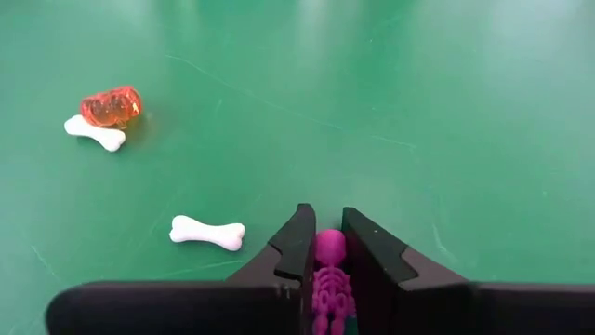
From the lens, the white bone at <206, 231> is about ten centimetres away.
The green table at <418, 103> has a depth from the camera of fourteen centimetres.
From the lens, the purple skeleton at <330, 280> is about nine centimetres away.
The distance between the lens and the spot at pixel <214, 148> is twelve centimetres.
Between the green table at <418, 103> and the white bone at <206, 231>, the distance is eleven centimetres.
